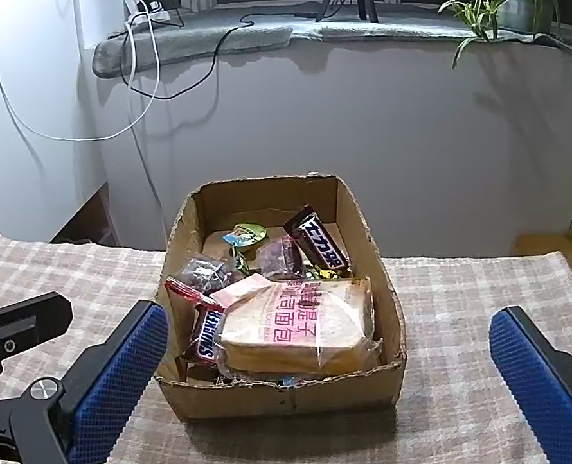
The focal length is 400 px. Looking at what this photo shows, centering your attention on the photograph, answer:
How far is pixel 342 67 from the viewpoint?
0.65 m

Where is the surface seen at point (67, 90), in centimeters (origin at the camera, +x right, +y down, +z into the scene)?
(-44.8, -27.1, 67.5)

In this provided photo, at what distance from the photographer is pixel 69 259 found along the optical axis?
1.371 feet

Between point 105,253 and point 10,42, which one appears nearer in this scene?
point 105,253

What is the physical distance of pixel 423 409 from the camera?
256 millimetres

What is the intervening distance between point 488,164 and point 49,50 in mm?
888

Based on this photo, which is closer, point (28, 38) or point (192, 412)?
point (192, 412)

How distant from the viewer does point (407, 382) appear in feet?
0.91

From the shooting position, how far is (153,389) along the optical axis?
28.5 cm

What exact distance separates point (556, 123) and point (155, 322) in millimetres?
808

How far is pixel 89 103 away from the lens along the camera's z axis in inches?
29.68

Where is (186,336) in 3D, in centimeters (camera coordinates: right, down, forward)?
(-8.3, 8.7, 31.3)

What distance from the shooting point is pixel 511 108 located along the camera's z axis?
2.081 ft

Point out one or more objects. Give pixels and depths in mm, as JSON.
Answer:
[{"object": "open cardboard box", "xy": [381, 279], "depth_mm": 297}]

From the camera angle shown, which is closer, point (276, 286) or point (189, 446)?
point (189, 446)

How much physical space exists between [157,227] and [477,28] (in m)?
0.79

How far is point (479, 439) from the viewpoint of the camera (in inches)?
8.90

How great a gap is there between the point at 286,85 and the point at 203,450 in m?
0.61
